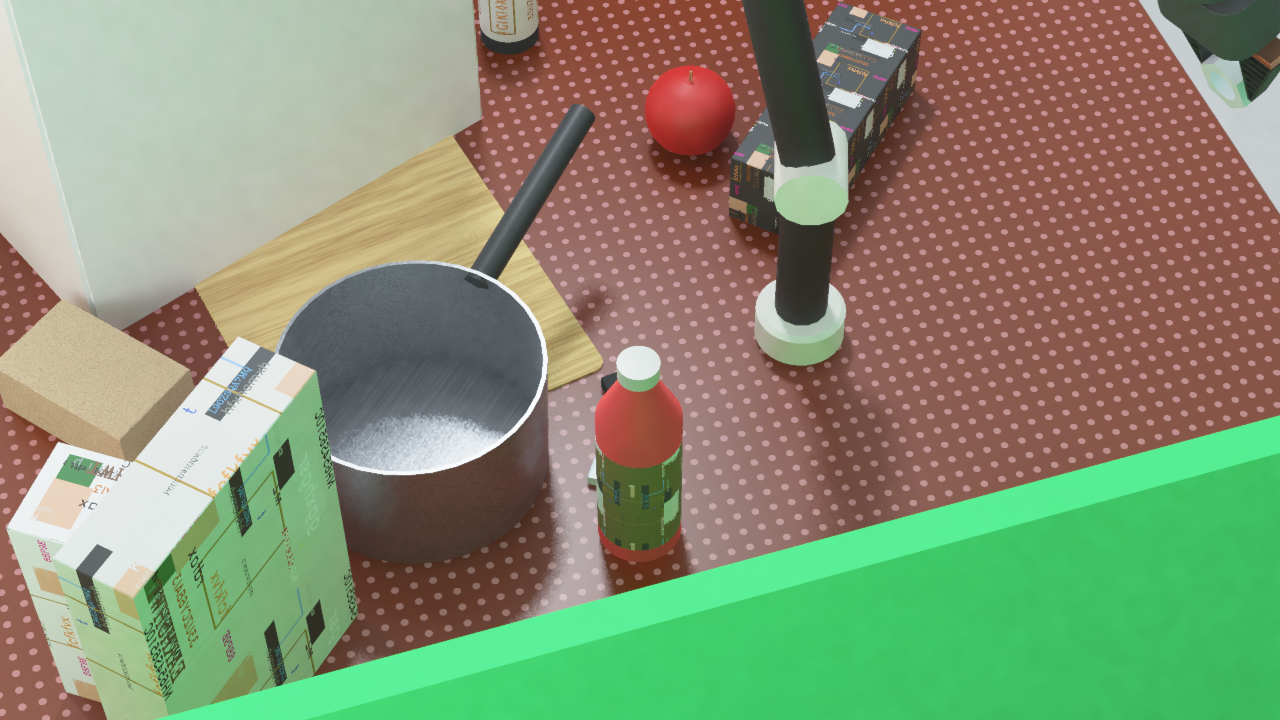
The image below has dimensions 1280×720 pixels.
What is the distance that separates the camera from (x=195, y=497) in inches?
57.54

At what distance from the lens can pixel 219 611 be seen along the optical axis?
5.020 ft

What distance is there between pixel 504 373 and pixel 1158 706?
70.6cm

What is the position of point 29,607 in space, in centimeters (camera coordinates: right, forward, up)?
(-44.5, 174.9, -18.1)

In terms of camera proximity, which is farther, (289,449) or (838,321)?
(838,321)

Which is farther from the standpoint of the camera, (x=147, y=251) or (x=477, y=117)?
(x=477, y=117)

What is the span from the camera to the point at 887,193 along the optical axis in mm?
2004

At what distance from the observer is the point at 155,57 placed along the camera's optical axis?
175.1 cm

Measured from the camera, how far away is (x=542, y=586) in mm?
1759

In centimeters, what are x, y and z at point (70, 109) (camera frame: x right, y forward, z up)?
(-41.0, 172.6, 18.0)

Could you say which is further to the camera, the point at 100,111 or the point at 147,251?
the point at 147,251

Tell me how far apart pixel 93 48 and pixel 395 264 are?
271mm

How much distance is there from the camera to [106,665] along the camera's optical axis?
1513 millimetres

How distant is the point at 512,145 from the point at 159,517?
2.217ft

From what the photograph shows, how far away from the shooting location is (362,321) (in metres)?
1.834

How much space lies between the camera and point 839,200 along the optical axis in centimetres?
174.3

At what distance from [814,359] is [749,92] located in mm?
308

